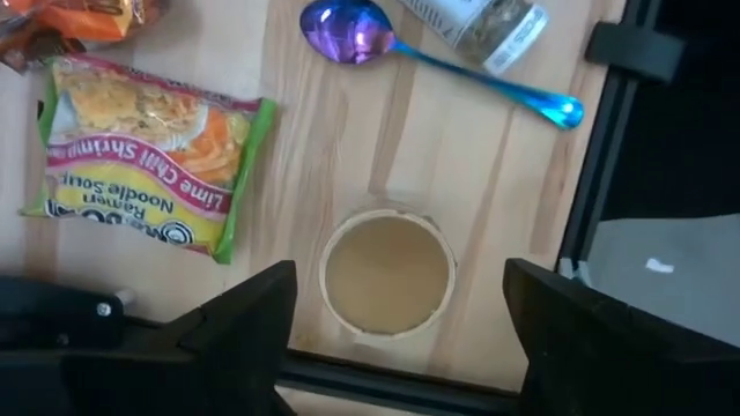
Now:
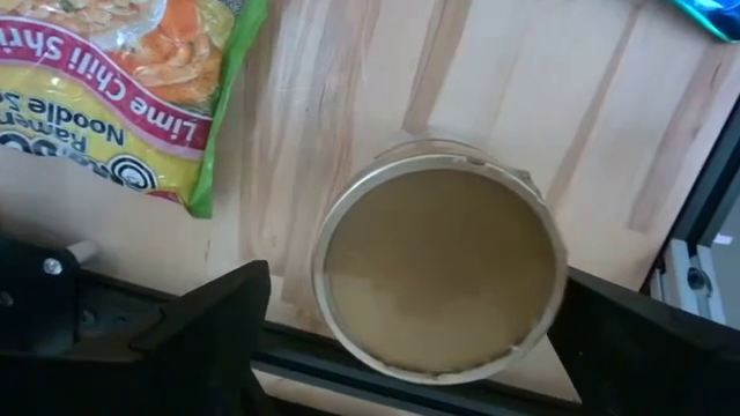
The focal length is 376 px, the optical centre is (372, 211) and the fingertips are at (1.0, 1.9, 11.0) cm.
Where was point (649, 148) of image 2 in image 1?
[534, 196]
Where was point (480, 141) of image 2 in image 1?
[422, 197]
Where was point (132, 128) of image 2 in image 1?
[180, 201]
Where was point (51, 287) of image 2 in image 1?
[100, 327]
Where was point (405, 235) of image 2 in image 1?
[370, 255]
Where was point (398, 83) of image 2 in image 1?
[363, 161]
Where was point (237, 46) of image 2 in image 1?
[252, 142]
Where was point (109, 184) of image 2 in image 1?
[155, 242]
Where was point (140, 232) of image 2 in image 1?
[171, 280]
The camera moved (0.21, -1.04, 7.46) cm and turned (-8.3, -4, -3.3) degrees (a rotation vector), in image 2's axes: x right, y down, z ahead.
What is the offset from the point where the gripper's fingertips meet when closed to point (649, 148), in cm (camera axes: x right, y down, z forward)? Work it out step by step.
Same point in image 1: (534, 196)
Lens distortion: small
Corrected for the turn = (534, 196) rotated by (8.3, 4, 3.3) degrees = (571, 150)
Shift in x = 571 − 649 = -78 px
Pixels from centre = 571 − 372 = 199 px
Depth = (focal length × move right − pixels from centre × move ahead) ÷ shift = (376 × 0.21 − 199 × 7.46) ÷ (-78) = (78.96 − 1484.54) ÷ (-78) = -1405.58 ÷ (-78) = 18.0 cm
Right of the camera ≈ 13.5 cm
Down from the camera ≈ -3.1 cm
Offset = (right, down, depth) − fingertips = (13.5, -3.1, 18.0) − (1.0, 1.9, 11.0) = (12.5, -5.0, 7.0) cm
Between the fingers? no
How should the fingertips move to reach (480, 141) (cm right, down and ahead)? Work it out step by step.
Same point in image 1: (422, 197)
Lens distortion: small
Corrected for the turn = (422, 197) rotated by (8.3, 4, 3.3) degrees = (452, 145)
Shift in x = 452 − 480 = -28 px
Pixels from centre = 452 − 372 = 80 px
Depth = (focal length × move right − pixels from centre × move ahead) ÷ shift = (376 × 0.21 − 80 × 7.46) ÷ (-28) = (78.96 − 596.8) ÷ (-28) = -517.84 ÷ (-28) = 18.5 cm
Right of the camera = (x − centre x) × depth ÷ focal length = (480 − 372) × 18.5 ÷ 376 = 5.3 cm
Down from the camera = (y − centre y) × depth ÷ focal length = (141 − 211) × 18.5 ÷ 376 = -3.4 cm
Offset = (right, down, depth) − fingertips = (5.3, -3.4, 18.5) − (1.0, 1.9, 11.0) = (4.3, -5.3, 7.5) cm
Between the fingers? no
